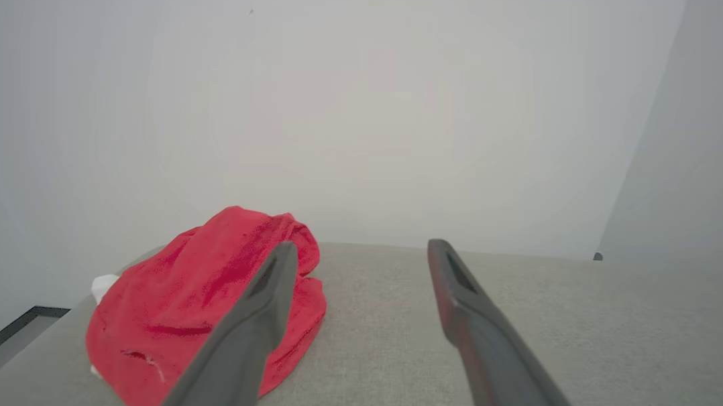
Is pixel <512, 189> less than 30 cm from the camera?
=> no
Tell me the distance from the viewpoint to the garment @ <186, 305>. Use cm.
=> Its depth is about 27.3 cm.
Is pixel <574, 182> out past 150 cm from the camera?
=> no
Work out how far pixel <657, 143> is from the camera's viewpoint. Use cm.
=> Approximately 63.5 cm.
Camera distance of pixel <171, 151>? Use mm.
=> 669 mm, roughly.
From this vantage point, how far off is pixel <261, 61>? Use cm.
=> The depth is 58.9 cm.
